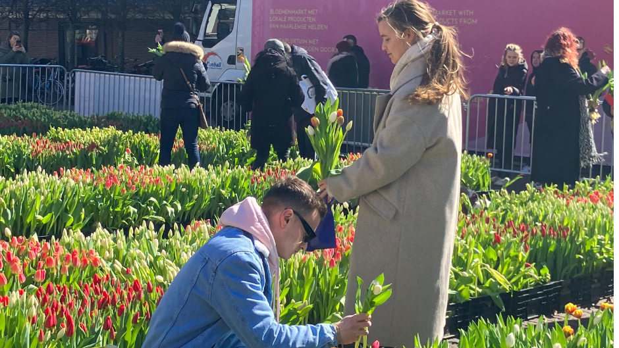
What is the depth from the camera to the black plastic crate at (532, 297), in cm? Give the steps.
Edges: (510, 305), (560, 296)
Real size across the line of sight ≈ 27.1 cm
Size in the image = √((560 − 510)² + (305 − 296)²) = 51 px
Focal length ≈ 840 px
Depth = focal length × real size ÷ size in the image = 840 × 27.1 ÷ 51 = 446.4 cm
